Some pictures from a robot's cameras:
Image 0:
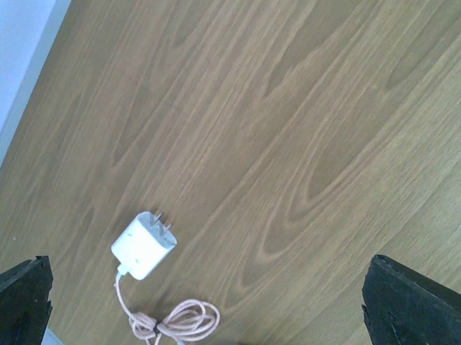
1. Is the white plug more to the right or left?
Left.
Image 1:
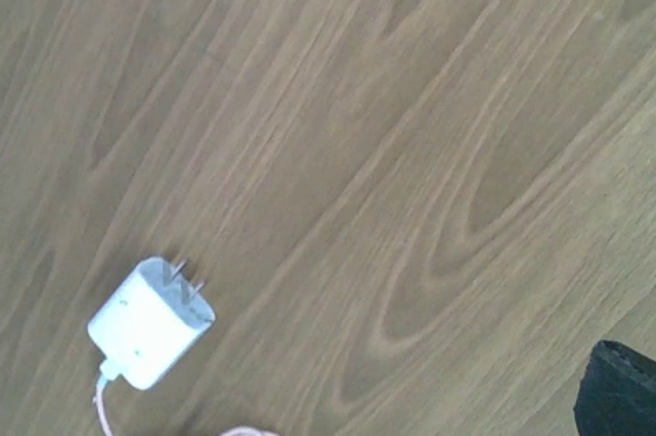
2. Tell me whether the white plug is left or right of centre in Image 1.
Left.
